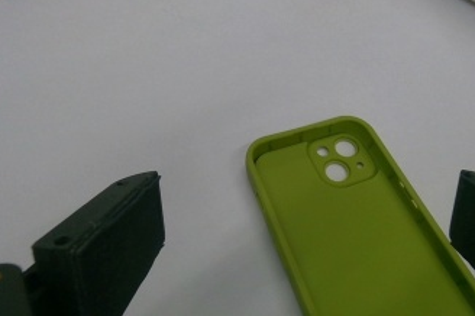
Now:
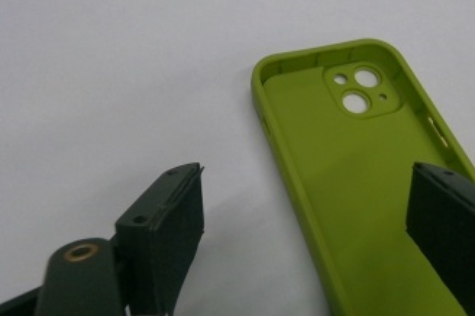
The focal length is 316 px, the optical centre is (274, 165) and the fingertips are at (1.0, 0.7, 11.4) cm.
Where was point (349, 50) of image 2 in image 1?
[328, 126]
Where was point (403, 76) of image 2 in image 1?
[375, 145]
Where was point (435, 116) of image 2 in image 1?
[404, 182]
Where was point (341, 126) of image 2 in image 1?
[324, 194]
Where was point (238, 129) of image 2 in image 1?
[236, 203]
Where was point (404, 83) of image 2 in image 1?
[377, 151]
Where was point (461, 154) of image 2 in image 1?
[428, 216]
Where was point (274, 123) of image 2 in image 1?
[264, 194]
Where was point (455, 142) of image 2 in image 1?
[422, 205]
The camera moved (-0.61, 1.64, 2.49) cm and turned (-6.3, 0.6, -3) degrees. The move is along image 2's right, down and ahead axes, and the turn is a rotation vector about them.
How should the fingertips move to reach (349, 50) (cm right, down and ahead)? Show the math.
Match in image 1: (328, 126)
Lens distortion: small
Without the rotation = (328, 126) rotated by (6.3, -0.6, 3) degrees = (329, 93)
Parallax in y = 93 - 50 = 43 px
Pixels from centre = 93 - 165 = -72 px
Depth = (focal length × move down - pixels from centre × move ahead) / parallax = (316 × 1.64 - (-72) × 2.49) / 43 = (518.24 - (-179.28)) / 43 = 697.52 / 43 = 16.2 cm
Right of the camera = (x - centre x) × depth / focal length = (349 - 274) × 16.2 / 316 = 3.8 cm
Down from the camera = (y - centre y) × depth / focal length = (50 - 165) × 16.2 / 316 = -5.9 cm
Offset = (right, down, depth) - fingertips = (3.8, -5.9, 16.2) - (1.0, 0.7, 11.4) = (2.8, -6.6, 4.8) cm
Would closing now pinch that exact spot? no
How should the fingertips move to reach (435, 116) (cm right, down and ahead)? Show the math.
Match in image 1: (404, 182)
Lens distortion: small
Without the rotation = (404, 182) rotated by (6.3, -0.6, 3) degrees = (400, 154)
Parallax in y = 154 - 116 = 38 px
Pixels from centre = 154 - 165 = -11 px
Depth = (focal length × move down - pixels from centre × move ahead) / parallax = (316 × 1.64 - (-11) × 2.49) / 38 = (518.24 - (-27.39)) / 38 = 545.63 / 38 = 14.4 cm
Right of the camera = (x - centre x) × depth / focal length = (435 - 274) × 14.4 / 316 = 7.3 cm
Down from the camera = (y - centre y) × depth / focal length = (116 - 165) × 14.4 / 316 = -2.2 cm
Offset = (right, down, depth) - fingertips = (7.3, -2.2, 14.4) - (1.0, 0.7, 11.4) = (6.3, -2.9, 3.0) cm
Would closing now pinch that exact spot? no
